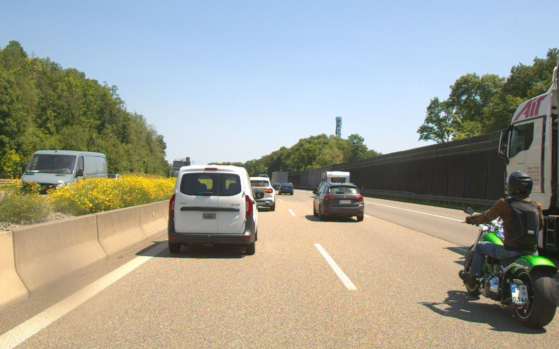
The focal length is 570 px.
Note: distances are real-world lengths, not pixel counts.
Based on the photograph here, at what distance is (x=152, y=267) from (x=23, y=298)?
132 inches

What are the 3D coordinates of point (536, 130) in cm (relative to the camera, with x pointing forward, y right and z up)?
(1305, 577, 94)

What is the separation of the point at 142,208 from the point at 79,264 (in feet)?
17.6

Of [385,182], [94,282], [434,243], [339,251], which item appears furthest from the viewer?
[385,182]

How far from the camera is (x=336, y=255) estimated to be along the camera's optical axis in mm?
12290

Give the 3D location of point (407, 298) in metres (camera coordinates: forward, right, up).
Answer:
(7.84, 1.74, -1.61)

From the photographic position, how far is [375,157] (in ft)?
246

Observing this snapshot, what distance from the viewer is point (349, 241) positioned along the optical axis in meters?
15.2

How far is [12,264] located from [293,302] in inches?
140

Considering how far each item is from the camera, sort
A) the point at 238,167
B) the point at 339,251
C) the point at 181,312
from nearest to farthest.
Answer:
the point at 181,312 < the point at 238,167 < the point at 339,251

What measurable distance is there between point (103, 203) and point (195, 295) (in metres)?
5.46

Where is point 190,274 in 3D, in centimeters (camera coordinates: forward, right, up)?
(951, -148, -159)

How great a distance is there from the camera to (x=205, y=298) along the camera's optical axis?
754 centimetres

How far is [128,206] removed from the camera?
15107 mm

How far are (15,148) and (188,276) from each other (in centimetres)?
5515

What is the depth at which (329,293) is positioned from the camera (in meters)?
8.02

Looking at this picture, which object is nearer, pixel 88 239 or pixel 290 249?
pixel 88 239

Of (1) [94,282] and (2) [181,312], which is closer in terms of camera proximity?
(2) [181,312]

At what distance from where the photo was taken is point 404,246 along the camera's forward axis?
14218mm

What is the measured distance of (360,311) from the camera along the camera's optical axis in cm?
690

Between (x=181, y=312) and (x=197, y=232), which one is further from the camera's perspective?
(x=197, y=232)

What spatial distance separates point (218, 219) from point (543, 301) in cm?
626

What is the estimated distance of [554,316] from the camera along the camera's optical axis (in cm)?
561
